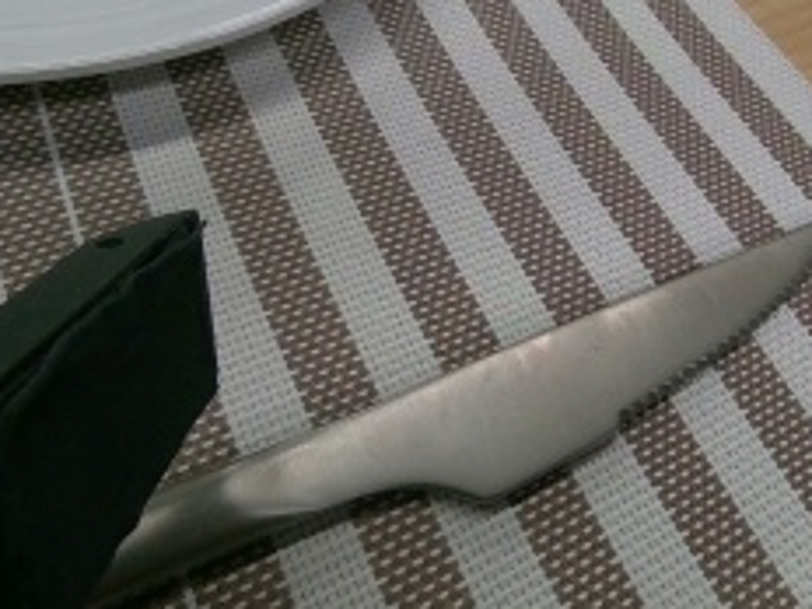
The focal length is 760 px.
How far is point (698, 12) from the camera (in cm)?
19.6
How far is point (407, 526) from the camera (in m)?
0.11
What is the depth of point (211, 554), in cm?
10.4
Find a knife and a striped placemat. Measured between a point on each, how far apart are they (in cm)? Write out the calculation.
Knife: pixel (474, 432), depth ≈ 12.0 cm
Striped placemat: pixel (519, 134), depth ≈ 16.1 cm
Offset in the image plane ≈ 5.1 cm
Depth offset = 16.1 − 12.0 = 4.1 cm
Total distance = √(offset in the image plane² + depth offset²) = √(5.1² + 4.1²) = 6.5 cm
